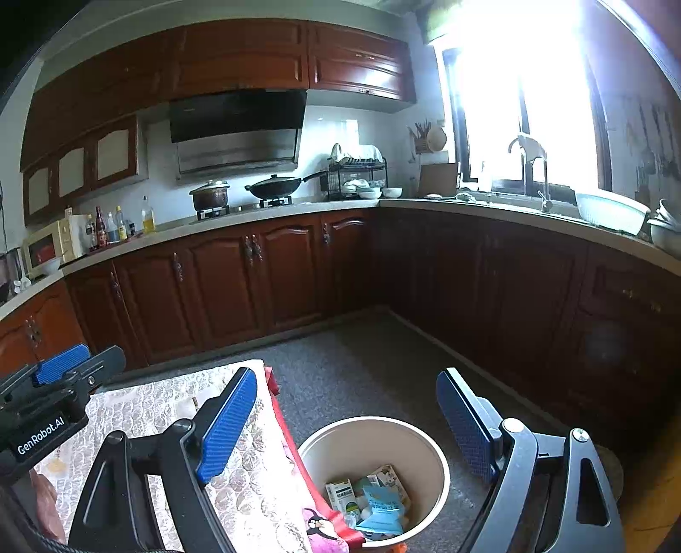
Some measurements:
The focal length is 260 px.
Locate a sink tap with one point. [545, 201]
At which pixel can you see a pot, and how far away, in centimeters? [211, 196], 128.3 cm
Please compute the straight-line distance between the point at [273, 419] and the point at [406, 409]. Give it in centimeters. 81.9 cm
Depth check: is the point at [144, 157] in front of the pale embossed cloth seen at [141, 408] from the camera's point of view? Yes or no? no
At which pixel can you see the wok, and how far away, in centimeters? [277, 184], 143.4 cm
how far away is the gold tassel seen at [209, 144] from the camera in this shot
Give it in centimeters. not in view
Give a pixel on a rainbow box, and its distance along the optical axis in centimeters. no rainbow box in view
